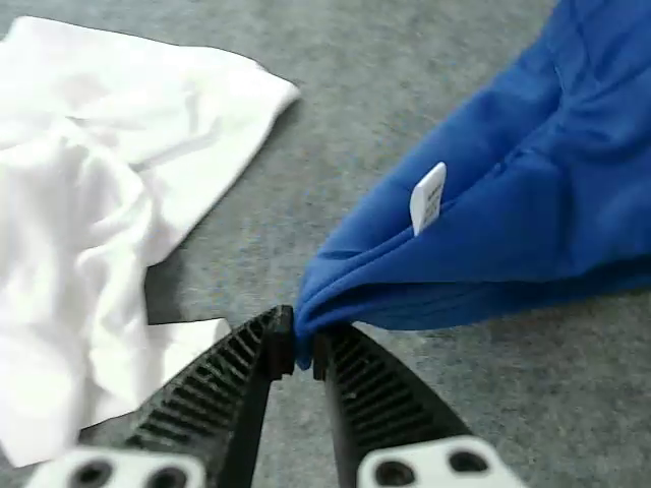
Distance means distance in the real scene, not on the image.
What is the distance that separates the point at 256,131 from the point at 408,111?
8.2cm

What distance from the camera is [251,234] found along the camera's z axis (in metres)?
0.248

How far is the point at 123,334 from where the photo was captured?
223 mm

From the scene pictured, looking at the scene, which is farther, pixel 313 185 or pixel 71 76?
pixel 71 76

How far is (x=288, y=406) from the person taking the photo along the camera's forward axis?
0.225 m

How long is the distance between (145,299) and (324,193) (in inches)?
4.45

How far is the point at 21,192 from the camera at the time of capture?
8.44 inches

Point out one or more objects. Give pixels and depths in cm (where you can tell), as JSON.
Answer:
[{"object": "crumpled white shirt", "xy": [93, 202], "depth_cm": 24.3}, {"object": "small white label", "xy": [428, 196]}]

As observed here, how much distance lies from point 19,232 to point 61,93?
111 millimetres

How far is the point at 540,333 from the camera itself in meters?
0.210

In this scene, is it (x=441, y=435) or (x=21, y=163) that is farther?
(x=21, y=163)

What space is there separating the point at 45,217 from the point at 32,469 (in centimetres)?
13.8

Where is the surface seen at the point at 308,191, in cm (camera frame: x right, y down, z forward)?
(-0.3, -2.6, 24.6)

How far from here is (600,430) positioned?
19.8 cm

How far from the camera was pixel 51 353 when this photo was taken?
0.719ft

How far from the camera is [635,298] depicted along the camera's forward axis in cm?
20.5

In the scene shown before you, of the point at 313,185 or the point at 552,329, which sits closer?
the point at 552,329

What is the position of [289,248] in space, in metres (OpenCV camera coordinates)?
(-0.013, 0.005, 0.242)
